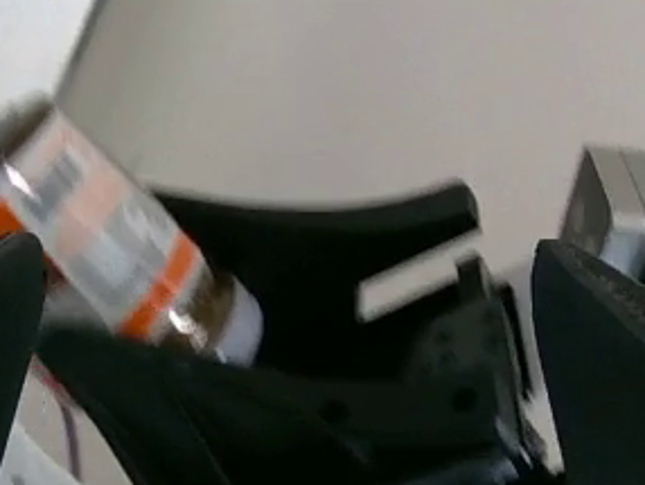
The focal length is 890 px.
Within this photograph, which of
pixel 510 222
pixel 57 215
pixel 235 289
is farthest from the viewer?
pixel 510 222

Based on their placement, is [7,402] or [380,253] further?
[380,253]

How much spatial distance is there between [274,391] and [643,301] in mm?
132

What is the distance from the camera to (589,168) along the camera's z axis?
0.262 metres

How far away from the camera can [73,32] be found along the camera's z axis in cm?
73.1

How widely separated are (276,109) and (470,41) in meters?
0.188

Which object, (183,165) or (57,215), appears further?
(183,165)

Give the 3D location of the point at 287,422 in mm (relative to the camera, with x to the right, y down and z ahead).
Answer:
(-9, 46, 232)

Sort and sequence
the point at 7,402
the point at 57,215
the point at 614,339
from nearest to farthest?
1. the point at 614,339
2. the point at 7,402
3. the point at 57,215

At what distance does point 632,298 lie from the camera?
11.2 centimetres

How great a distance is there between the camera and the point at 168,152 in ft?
2.754

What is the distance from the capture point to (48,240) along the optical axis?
0.739ft

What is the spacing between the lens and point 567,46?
774mm

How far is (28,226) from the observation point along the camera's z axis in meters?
0.223

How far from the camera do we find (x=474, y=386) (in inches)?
8.80

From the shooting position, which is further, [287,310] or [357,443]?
[287,310]

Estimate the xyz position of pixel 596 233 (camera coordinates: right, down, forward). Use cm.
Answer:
(7.6, -0.3, 24.8)

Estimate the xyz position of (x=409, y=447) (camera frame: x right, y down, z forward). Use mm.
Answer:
(21, 50, 224)

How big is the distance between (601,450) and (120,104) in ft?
2.570

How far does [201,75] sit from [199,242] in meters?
0.570

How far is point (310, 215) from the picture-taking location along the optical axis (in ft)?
0.959

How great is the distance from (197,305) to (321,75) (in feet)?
1.937

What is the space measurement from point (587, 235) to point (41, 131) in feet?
0.503
